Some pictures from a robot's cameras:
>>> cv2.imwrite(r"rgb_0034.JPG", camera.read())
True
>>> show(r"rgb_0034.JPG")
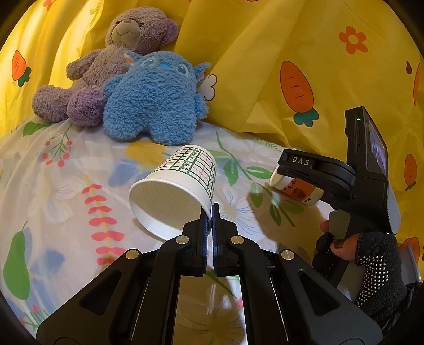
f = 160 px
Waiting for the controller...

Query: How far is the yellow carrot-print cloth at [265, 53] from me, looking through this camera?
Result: about 0.203 m
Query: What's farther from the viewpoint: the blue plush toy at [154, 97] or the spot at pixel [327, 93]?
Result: the spot at pixel [327, 93]
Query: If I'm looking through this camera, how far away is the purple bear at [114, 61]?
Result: about 0.262 m
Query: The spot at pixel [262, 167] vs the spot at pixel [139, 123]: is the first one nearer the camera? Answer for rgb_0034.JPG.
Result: no
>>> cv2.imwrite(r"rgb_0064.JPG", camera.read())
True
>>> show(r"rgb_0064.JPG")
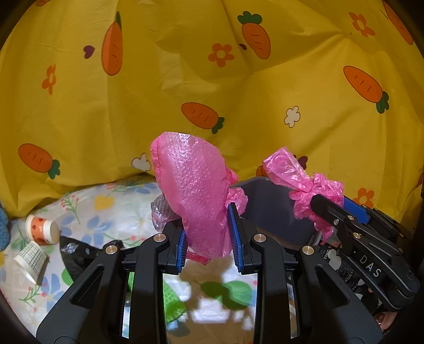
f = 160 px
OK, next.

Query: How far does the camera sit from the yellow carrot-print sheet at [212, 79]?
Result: about 0.470 m
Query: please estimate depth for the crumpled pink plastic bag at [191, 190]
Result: about 0.080 m
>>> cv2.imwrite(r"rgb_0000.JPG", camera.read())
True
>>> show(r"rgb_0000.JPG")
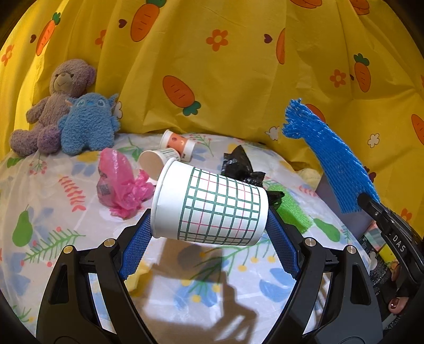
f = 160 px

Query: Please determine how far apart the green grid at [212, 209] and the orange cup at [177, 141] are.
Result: about 0.307 m
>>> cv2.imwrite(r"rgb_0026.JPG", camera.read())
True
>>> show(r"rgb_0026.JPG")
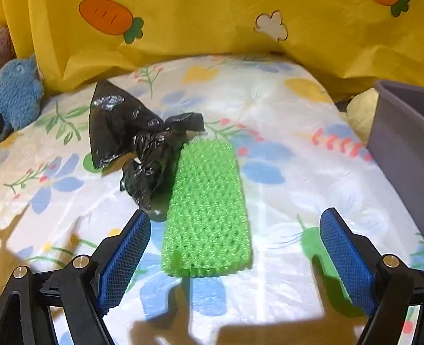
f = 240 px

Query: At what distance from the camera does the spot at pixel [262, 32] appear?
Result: about 0.344 m
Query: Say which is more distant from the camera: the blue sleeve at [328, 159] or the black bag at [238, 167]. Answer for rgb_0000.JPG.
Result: the black bag
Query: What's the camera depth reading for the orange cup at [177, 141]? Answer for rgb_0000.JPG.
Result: about 0.381 m
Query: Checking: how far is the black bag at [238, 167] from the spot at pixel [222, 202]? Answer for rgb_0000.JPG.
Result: about 0.221 m
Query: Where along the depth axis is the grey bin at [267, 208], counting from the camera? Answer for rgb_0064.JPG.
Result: about 0.463 m
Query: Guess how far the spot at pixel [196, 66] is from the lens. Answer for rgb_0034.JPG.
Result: about 0.292 m
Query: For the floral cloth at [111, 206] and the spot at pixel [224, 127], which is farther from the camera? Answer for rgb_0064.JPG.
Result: the spot at pixel [224, 127]
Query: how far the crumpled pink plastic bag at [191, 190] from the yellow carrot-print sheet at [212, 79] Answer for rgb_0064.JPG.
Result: about 0.494 m
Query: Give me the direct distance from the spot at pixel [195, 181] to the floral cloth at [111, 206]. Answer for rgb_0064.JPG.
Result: about 0.371 m
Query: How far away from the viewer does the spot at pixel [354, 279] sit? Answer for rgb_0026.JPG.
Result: about 0.072 m
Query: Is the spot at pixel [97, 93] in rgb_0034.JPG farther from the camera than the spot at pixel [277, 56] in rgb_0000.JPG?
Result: no
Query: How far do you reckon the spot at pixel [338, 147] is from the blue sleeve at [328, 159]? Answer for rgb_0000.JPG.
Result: about 0.024 m
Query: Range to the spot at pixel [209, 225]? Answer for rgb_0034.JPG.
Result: about 0.107 m
